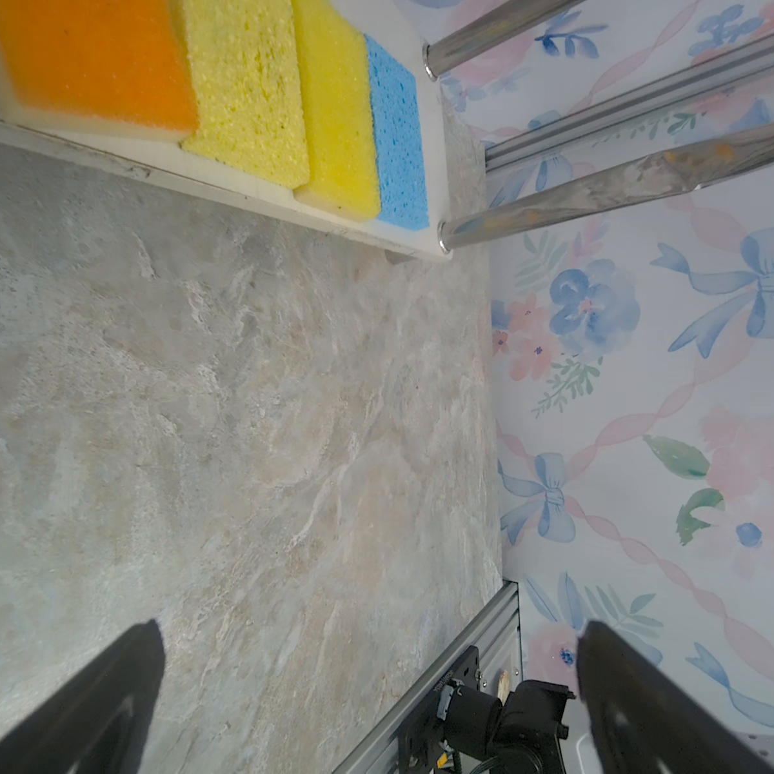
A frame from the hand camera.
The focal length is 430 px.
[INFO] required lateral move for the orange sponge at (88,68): left
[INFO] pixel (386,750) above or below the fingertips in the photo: below
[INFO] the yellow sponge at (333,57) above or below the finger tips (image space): above
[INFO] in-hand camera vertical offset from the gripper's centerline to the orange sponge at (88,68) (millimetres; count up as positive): 118
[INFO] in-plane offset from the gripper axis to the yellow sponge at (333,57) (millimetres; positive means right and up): -18, 145
